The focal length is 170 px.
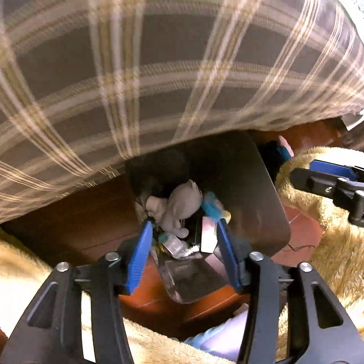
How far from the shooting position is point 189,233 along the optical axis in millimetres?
360

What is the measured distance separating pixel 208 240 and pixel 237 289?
295 mm

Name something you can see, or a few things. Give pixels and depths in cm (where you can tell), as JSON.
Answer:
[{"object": "dark bin", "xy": [264, 196], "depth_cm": 26.0}, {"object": "bed", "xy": [157, 84]}]

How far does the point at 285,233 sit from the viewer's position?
220mm

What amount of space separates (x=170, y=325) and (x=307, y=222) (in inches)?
23.61

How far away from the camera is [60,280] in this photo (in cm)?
5.4

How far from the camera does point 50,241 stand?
1.069 ft

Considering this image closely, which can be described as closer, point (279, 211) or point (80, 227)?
point (279, 211)

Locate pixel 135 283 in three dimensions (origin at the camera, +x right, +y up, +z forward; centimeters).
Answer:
(-2.3, -5.0, 7.3)

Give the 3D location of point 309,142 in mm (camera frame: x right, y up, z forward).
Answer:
(533, 164, 560)

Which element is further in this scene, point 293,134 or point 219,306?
point 293,134

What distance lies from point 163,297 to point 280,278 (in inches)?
16.71

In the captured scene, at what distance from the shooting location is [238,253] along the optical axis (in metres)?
0.08

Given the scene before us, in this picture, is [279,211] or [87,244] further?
[87,244]

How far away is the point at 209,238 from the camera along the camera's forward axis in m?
0.35

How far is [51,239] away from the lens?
0.33 meters

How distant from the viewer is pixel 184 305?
38.2 cm

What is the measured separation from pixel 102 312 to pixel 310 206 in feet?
1.22
